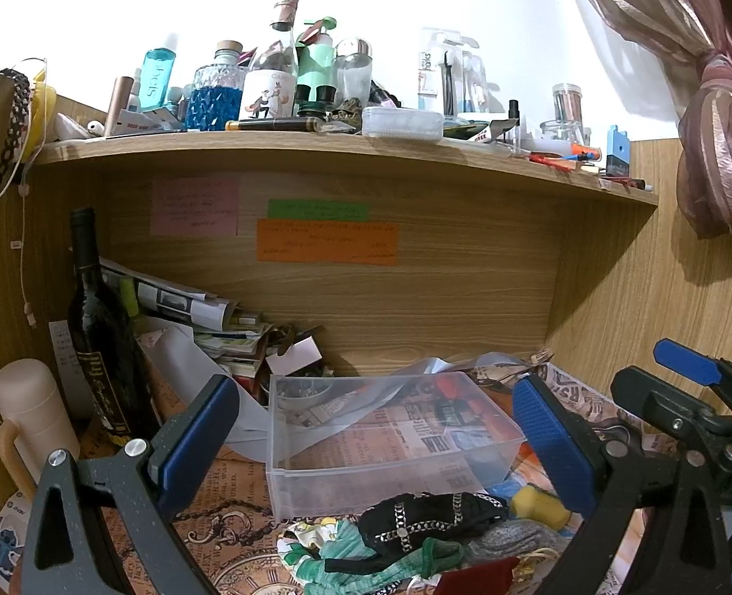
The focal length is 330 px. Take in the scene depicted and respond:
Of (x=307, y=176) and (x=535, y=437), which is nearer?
(x=535, y=437)

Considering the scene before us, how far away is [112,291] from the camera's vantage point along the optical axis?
254mm

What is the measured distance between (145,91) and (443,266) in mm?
488

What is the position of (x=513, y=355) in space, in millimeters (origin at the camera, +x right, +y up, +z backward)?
(279, -112, -573)

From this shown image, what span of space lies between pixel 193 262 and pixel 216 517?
35.0 cm

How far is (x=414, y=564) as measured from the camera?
160 mm

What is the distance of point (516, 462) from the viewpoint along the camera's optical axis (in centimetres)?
34.0

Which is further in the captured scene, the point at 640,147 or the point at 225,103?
the point at 640,147

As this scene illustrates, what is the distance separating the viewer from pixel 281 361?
425 millimetres

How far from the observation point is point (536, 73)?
435 mm

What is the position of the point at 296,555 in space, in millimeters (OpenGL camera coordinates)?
(-58, -211, -202)

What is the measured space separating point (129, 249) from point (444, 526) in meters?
0.536

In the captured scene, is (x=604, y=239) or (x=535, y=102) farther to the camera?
(x=535, y=102)

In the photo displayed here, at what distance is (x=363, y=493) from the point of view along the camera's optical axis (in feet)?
0.846

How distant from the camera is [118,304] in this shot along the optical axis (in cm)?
25.7

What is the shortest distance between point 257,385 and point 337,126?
330 mm

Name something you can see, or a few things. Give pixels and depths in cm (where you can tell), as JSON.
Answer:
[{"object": "black chain-trimmed cloth", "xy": [428, 513]}, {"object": "green knit", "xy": [367, 582]}, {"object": "clear plastic bin", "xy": [375, 435]}, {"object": "dark bottle", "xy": [100, 334], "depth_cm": 23.2}, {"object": "shelf", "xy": [322, 147], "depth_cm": 23.3}]

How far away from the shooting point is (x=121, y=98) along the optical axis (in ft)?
0.704
